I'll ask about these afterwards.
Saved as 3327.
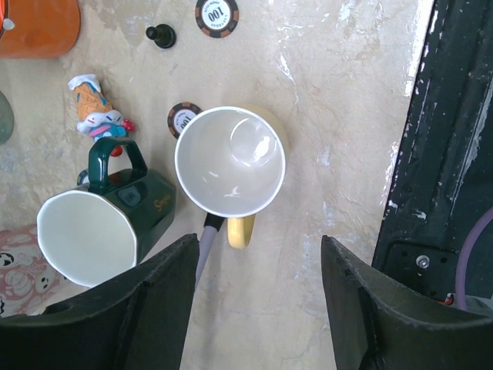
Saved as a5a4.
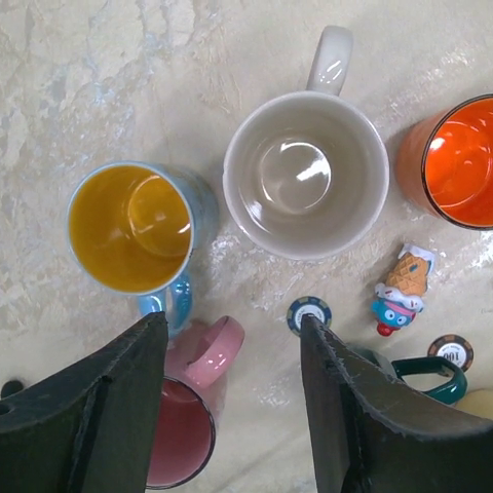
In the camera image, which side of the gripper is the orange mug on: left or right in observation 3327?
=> left
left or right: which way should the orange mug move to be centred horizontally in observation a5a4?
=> left
